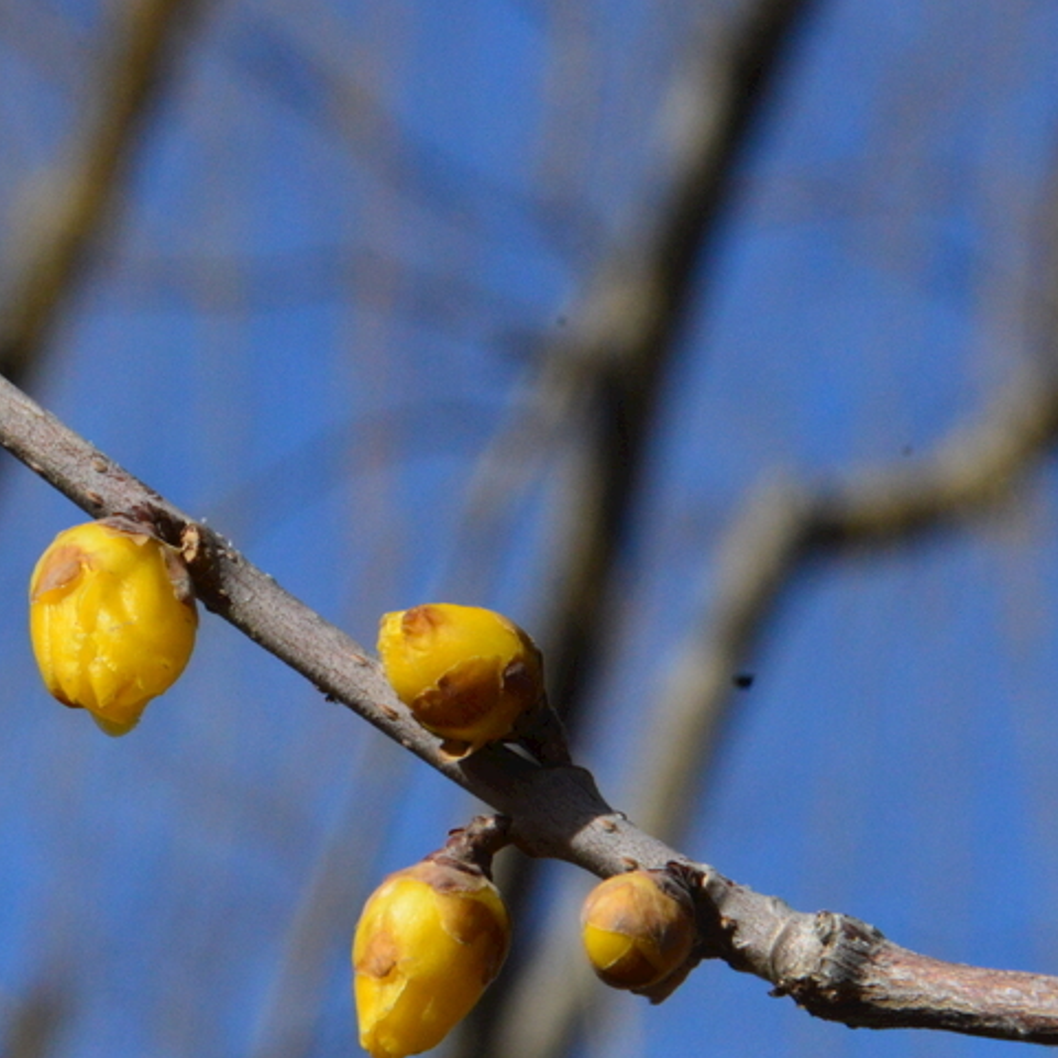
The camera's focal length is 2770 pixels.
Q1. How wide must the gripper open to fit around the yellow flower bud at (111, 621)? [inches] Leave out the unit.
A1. 0.3

